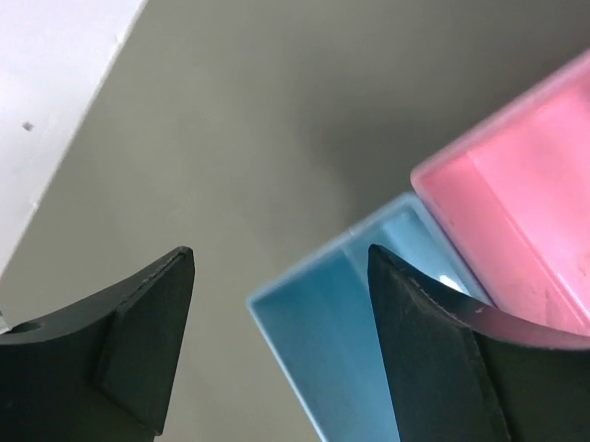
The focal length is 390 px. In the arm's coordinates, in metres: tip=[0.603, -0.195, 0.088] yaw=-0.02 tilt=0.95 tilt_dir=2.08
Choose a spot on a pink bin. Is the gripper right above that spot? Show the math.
Pink bin: pixel (506, 189)
Where the gripper would land: (339, 235)
Offset right in the picture ~ 0.071 m
Offset up in the picture ~ 0.025 m
Picture right, in the arm's axes = (cos(yaw), sin(yaw)) = (cos(-0.02), sin(-0.02)) = (1.000, -0.020)
Picture up, in the arm's axes = (-sin(yaw), cos(yaw)) = (0.020, 1.000)
Move = offset right * picture right + offset up * picture up = 0.071 * (1.000, -0.020) + 0.025 * (0.020, 1.000) = (0.071, 0.024) m
Target = tip + move = (0.603, -0.195) + (0.071, 0.024) = (0.674, -0.171) m
Distance to move = sqrt(0.071**2 + 0.024**2) = 0.075 m
Lined up (within 0.02 m)? 0.075 >= 0.02, so no
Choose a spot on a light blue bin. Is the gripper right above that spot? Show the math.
Light blue bin: pixel (314, 315)
Where the gripper would land: (339, 235)
Offset right in the picture ~ 0.009 m (measured in the arm's xy plane; from this camera angle, the point appears left of the landing spot)
Offset up in the picture ~ -0.025 m
Picture right, in the arm's axes = (cos(yaw), sin(yaw)) = (cos(-0.02), sin(-0.02)) = (1.000, -0.020)
Picture up, in the arm's axes = (-sin(yaw), cos(yaw)) = (0.020, 1.000)
Move = offset right * picture right + offset up * picture up = 0.009 * (1.000, -0.020) + (-0.025) * (0.020, 1.000) = (0.008, -0.025) m
Target = tip + move = (0.603, -0.195) + (0.008, -0.025) = (0.611, -0.220) m
Distance to move = sqrt(0.008**2 + (-0.025)**2) = 0.026 m
Lined up (within 0.02 m)? 0.026 >= 0.02, so no
